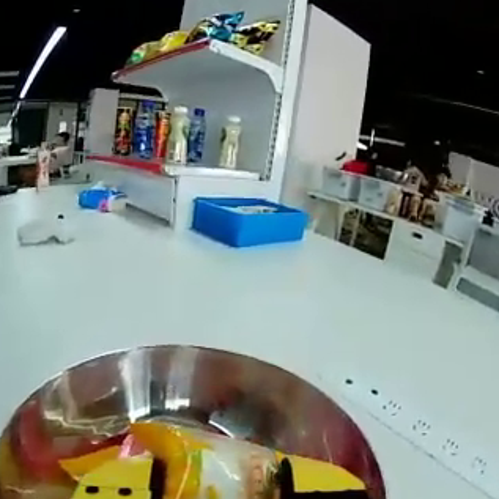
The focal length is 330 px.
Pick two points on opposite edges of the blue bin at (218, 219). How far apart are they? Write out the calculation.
Real span ≈ 31.5 cm
Edge pixels: (192, 220), (305, 225)
Apparent span = √((305 - 192)² + (225 - 220)²) = 113 px
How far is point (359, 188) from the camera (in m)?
2.328
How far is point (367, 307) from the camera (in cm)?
56.3
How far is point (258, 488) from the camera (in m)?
0.091
